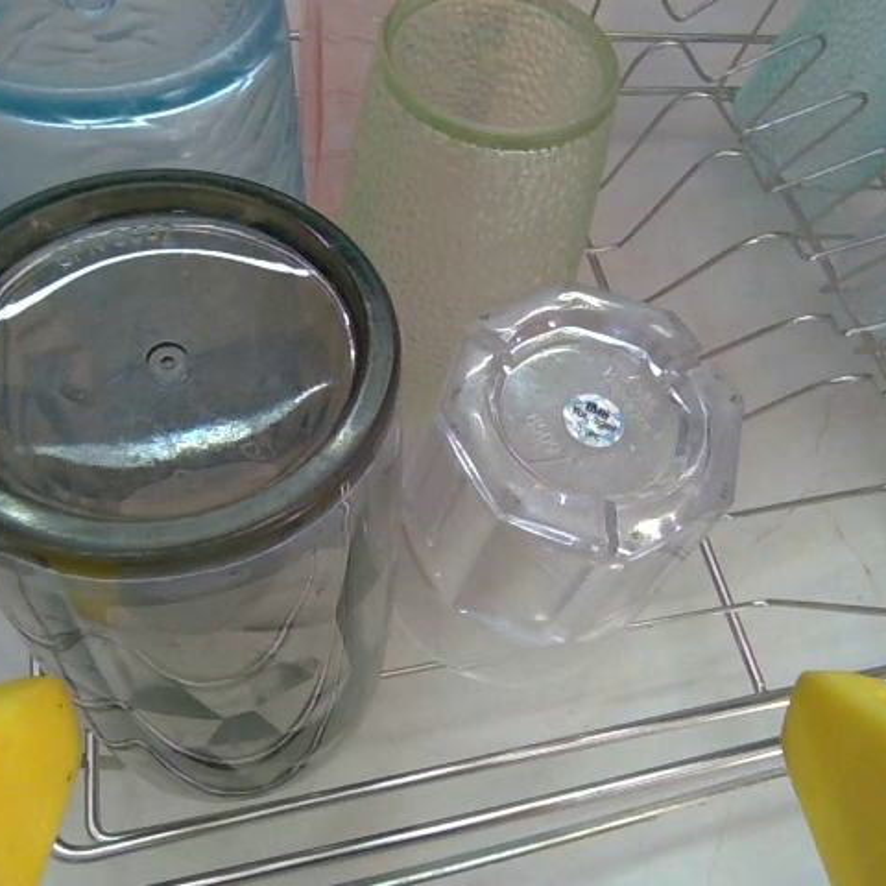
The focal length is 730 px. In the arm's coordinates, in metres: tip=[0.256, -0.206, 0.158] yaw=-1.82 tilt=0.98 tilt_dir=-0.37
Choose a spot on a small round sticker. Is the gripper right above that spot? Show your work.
Small round sticker: pixel (591, 414)
Going straight down, the gripper lands at: (352, 795)
Error right in the picture ≈ 0.041 m
Error up in the picture ≈ 0.066 m
Picture right, in the arm's axes = (cos(yaw), sin(yaw)) = (cos(-1.82), sin(-1.82)) = (-0.247, -0.969)
Picture up, in the arm's axes = (-sin(yaw), cos(yaw)) = (0.969, -0.247)
Move = error right × picture right + error up × picture up = 0.041 × (-0.247, -0.969) + 0.066 × (0.969, -0.247) = (0.054, -0.056) m
Goal = tip + move = (0.256, -0.206) + (0.054, -0.056) = (0.310, -0.262) m
Distance to move = √(0.054² + (-0.056)²) = 0.078 m
Lined up (within 0.02 m)? 0.078 ≥ 0.02, so no
